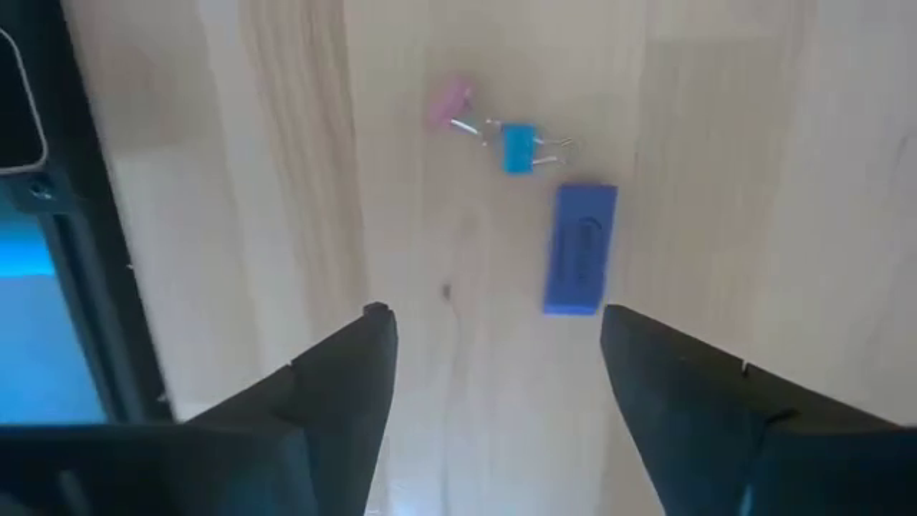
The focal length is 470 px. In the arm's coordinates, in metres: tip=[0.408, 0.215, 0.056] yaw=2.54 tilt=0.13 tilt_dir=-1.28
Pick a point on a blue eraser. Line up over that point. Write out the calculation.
Blue eraser: pixel (583, 209)
Spot straight below the gripper: (506, 267)
Offset right in the picture ~ 0.025 m
Offset up in the picture ~ 0.021 m
Picture right, in the arm's axes = (cos(yaw), sin(yaw)) = (cos(2.54), sin(2.54)) = (-0.824, 0.566)
Picture up, in the arm's axes = (-sin(yaw), cos(yaw)) = (-0.566, -0.824)
Move = offset right * picture right + offset up * picture up = 0.025 * (-0.824, 0.566) + 0.021 * (-0.566, -0.824) = (-0.032, -0.003) m
New position = tip + move = (0.408, 0.215) + (-0.032, -0.003) = (0.376, 0.212) m
Length of the move = sqrt((-0.032)**2 + (-0.003)**2) = 0.032 m
Lined up already (within 0.02 m)? 0.032 >= 0.02, so no
